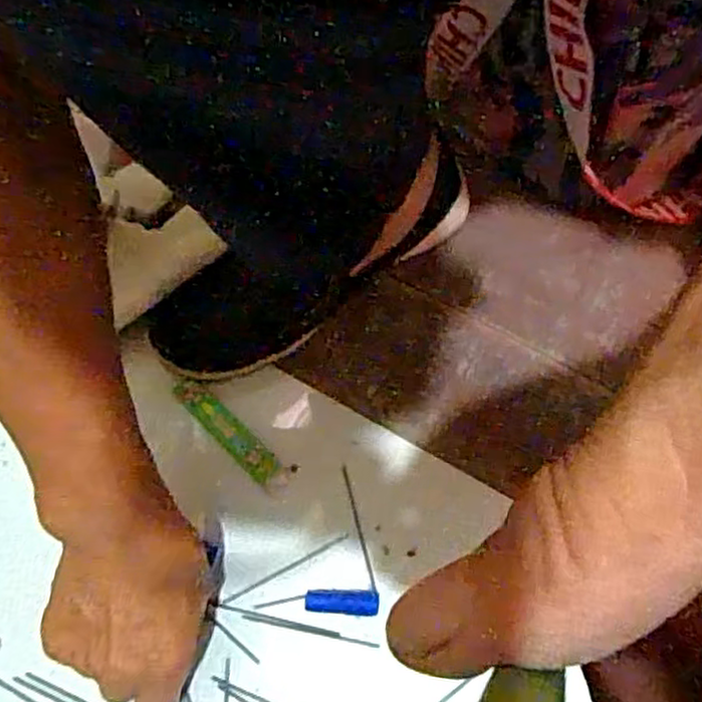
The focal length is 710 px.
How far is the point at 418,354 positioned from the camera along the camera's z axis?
0.536 metres

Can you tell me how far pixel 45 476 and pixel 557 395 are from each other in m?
0.337

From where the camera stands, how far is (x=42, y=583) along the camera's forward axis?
0.487 metres

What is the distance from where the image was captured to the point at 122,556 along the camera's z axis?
0.372 metres

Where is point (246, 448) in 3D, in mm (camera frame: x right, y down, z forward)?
(-71, 69, 507)

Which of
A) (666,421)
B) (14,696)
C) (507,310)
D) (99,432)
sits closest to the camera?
(666,421)

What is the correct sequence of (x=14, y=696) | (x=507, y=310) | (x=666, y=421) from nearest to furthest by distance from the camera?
(x=666, y=421) < (x=14, y=696) < (x=507, y=310)

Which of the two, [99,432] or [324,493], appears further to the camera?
[324,493]

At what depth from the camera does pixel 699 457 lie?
6.8 centimetres

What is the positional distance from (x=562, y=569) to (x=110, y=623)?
0.357m

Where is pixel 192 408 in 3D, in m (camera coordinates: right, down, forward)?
(-0.109, 0.041, 0.514)

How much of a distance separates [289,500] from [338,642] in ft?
0.326

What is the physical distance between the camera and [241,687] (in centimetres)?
44.5

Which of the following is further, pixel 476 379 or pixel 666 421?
pixel 476 379

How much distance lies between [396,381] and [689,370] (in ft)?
1.505

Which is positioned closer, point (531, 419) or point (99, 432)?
point (99, 432)

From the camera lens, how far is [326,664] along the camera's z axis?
44.7 cm

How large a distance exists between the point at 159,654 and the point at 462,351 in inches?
11.40

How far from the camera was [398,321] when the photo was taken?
54.4 cm

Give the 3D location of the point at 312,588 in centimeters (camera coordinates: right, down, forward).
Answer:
(-2.4, 15.5, 46.4)

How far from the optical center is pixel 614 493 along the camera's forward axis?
73 millimetres

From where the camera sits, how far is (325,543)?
0.478 metres

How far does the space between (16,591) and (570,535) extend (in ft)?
1.632
